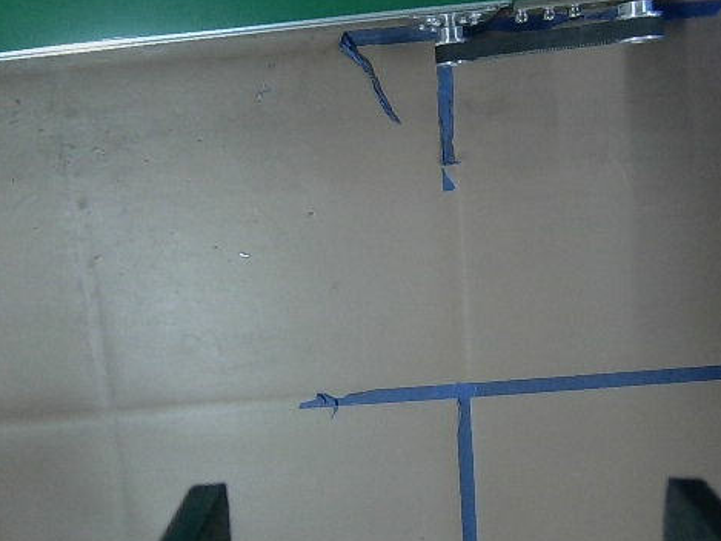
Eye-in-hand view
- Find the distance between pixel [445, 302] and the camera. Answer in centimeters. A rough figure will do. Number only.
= 48
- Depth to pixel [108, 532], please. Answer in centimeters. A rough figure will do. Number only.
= 53
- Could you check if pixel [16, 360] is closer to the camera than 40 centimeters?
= no
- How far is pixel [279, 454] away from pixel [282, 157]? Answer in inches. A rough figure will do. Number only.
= 8
